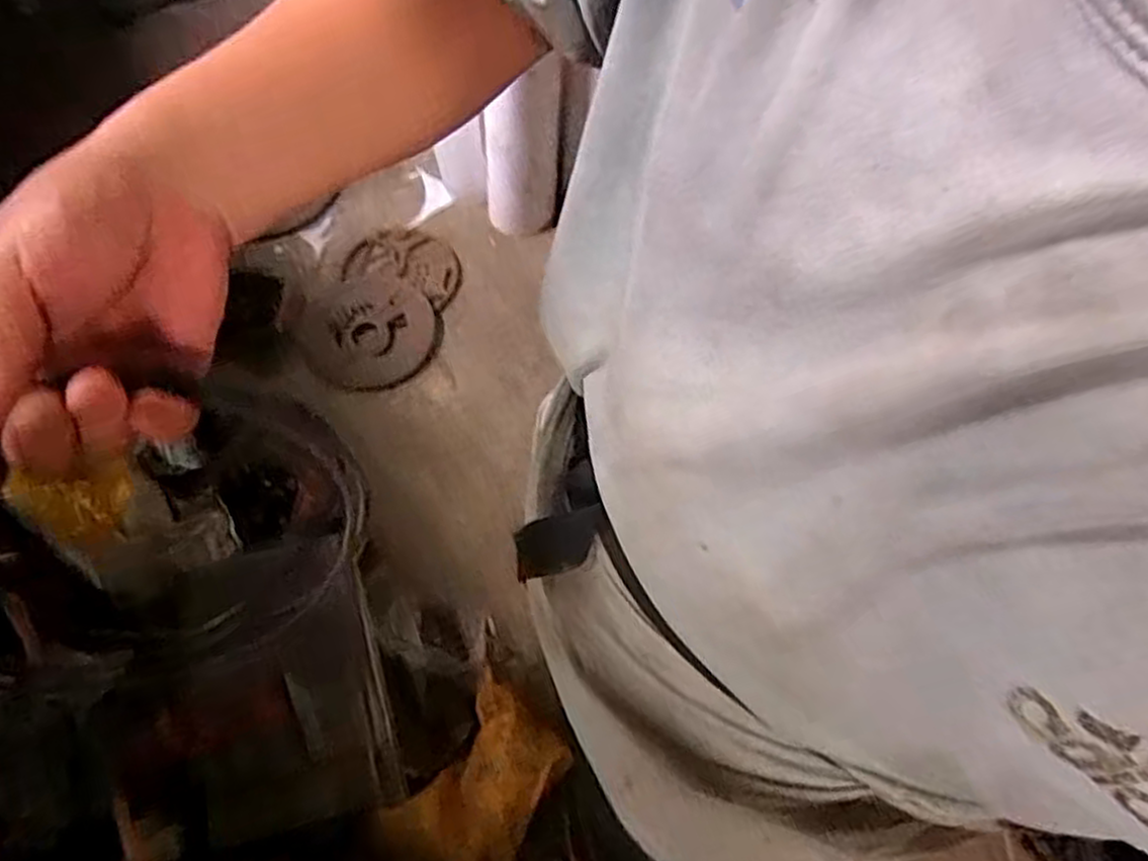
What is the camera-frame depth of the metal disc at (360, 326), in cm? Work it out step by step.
Edges: (295, 334), (444, 334)
Real size parallel to the image plane ≈ 35.6 cm
Size in pixels = 444 - 295 = 149 px
Focal length ≈ 760 px
Depth = focal length · real size / size in pixels = 760 · 35.6 / 149 = 181.6 cm
